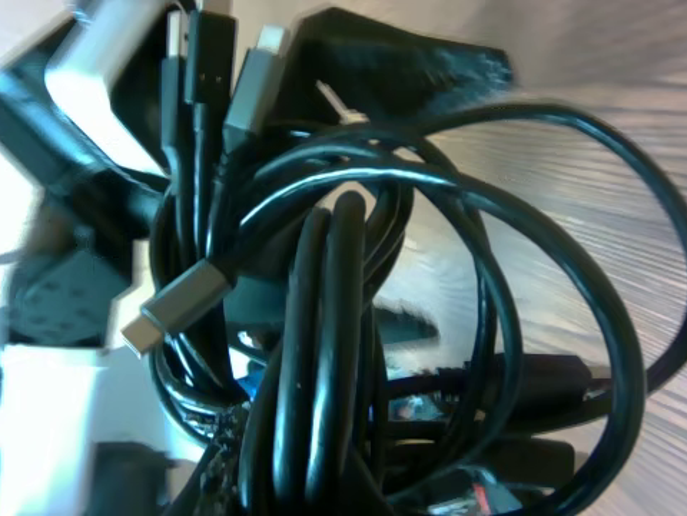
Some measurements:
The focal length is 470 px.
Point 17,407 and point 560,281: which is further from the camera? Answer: point 560,281
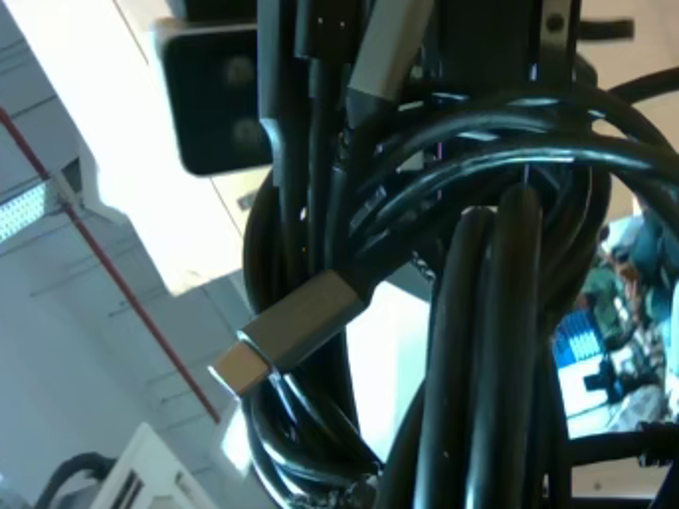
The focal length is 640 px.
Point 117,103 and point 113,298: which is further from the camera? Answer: point 113,298
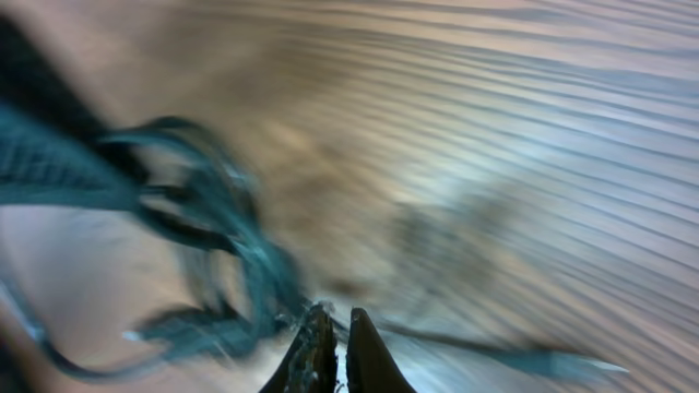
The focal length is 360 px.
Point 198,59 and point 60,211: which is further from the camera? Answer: point 60,211
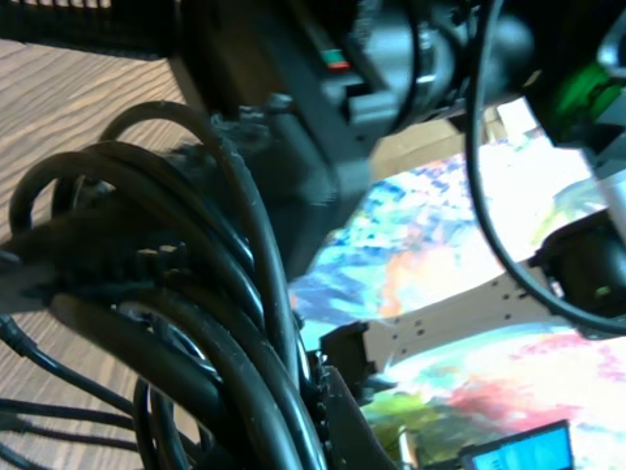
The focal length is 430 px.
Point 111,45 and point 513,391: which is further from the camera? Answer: point 513,391
